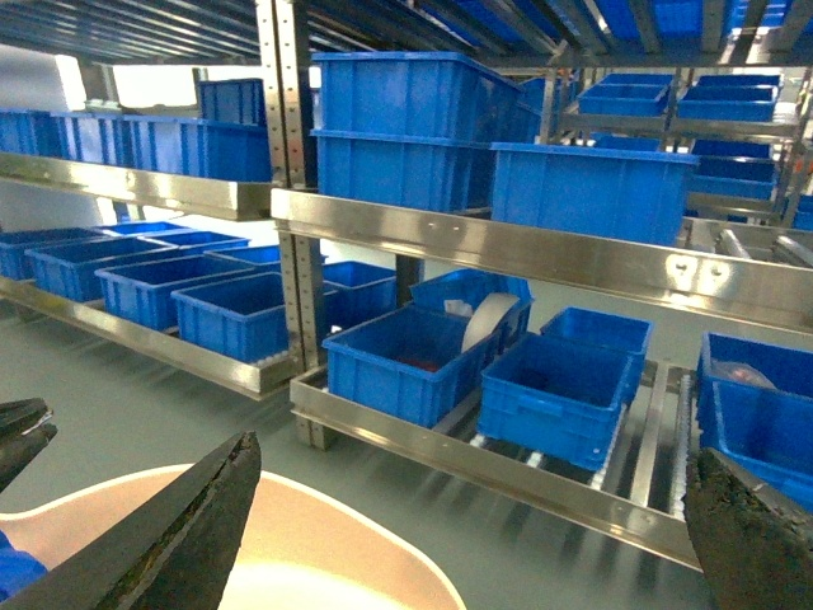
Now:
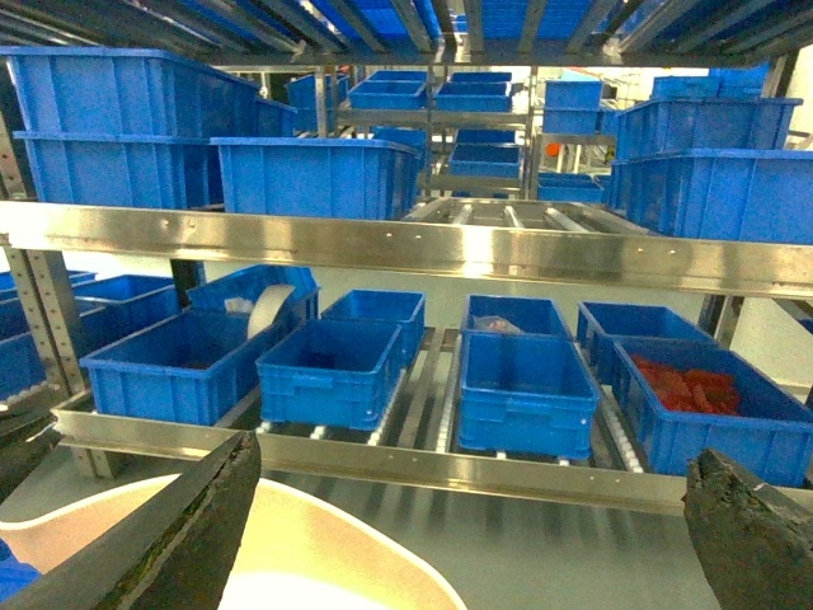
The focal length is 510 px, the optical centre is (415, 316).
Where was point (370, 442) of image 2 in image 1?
[592, 485]
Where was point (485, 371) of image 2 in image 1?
[735, 431]
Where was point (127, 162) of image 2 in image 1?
[403, 161]
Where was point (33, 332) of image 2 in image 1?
[287, 307]
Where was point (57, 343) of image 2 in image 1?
[303, 320]
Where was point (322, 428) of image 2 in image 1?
[538, 456]
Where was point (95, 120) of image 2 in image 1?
[380, 120]
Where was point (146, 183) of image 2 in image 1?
[417, 183]
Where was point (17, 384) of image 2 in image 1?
[265, 350]
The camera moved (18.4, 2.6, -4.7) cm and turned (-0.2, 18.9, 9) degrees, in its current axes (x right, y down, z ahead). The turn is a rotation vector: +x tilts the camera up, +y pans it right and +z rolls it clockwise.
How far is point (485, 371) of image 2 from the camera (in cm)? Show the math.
Match in image 1: (735, 431)
Lens distortion: small
Without the rotation = (735, 431) rotated by (0.2, -18.9, -9) degrees = (546, 381)
Disparity in x = 546 - 485 = 61 px
Pixels from centre = 546 - 415 = 131 px
Depth = (focal length * move right - pixels from centre * move ahead) / disparity = (510 * 18.4 - 131 * (-4.7)) / 61 = (9384 - (-615.7)) / 61 = 9999.7 / 61 = 163.9 cm
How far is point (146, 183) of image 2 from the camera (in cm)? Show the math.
Match in image 1: (417, 183)
Lens distortion: small
Without the rotation = (417, 183) rotated by (0.2, -18.9, -9) degrees = (220, 188)
Disparity in x = 220 - 146 = 74 px
Pixels from centre = 220 - 415 = -195 px
Depth = (focal length * move right - pixels from centre * move ahead) / disparity = (510 * 18.4 - (-195) * (-4.7)) / 74 = (9384 - 916.5) / 74 = 8467.5 / 74 = 114.4 cm
